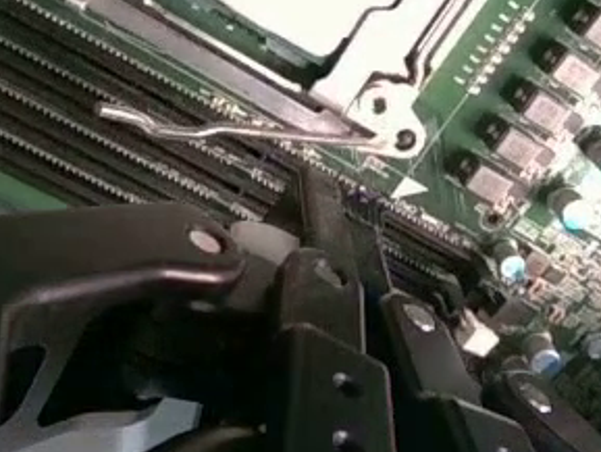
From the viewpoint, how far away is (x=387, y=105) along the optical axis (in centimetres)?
18.6

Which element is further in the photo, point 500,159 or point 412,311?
point 500,159

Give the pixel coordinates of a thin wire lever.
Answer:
(229, 132)

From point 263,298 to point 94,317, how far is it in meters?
0.025

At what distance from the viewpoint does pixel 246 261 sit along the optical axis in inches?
4.71

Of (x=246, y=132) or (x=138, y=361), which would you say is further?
(x=246, y=132)

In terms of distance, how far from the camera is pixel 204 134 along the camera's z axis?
0.625 ft

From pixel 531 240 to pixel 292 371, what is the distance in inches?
5.36

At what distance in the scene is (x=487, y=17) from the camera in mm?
185

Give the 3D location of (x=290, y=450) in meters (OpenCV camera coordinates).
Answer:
(-0.001, 0.022, 0.078)

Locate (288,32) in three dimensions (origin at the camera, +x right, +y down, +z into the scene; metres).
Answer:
(-0.003, -0.041, 0.175)

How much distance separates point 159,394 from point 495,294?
11.4 cm

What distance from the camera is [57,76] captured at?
7.12 inches

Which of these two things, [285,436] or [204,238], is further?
[204,238]

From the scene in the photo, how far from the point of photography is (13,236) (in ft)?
0.305

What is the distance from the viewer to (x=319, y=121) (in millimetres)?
192

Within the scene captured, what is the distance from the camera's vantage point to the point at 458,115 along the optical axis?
0.195 metres
